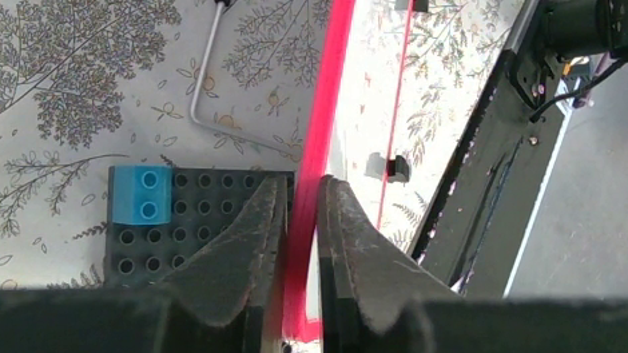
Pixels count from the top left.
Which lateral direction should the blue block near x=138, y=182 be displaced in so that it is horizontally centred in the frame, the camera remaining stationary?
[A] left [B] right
[B] right
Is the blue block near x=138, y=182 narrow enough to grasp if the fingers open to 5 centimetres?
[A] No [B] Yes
[B] Yes
